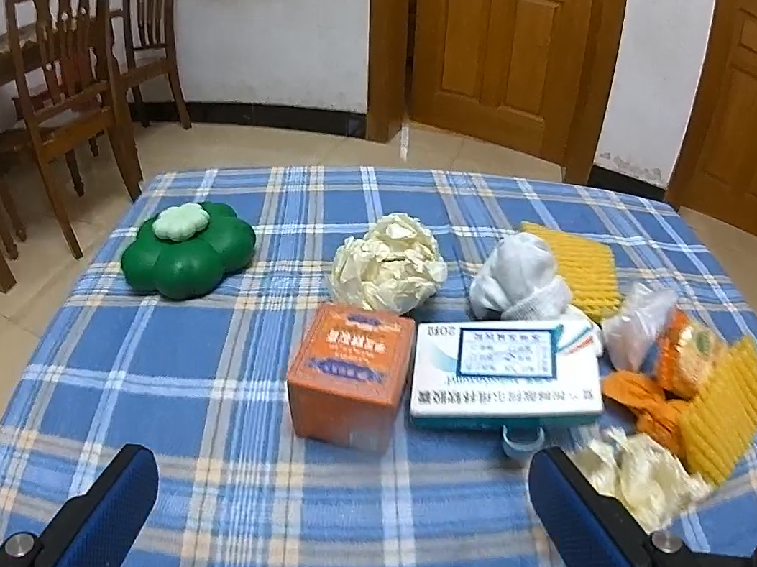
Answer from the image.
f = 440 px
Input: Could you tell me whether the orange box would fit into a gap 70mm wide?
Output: Yes
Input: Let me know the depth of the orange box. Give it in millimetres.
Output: 178mm
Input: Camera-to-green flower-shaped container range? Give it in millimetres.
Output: 263mm
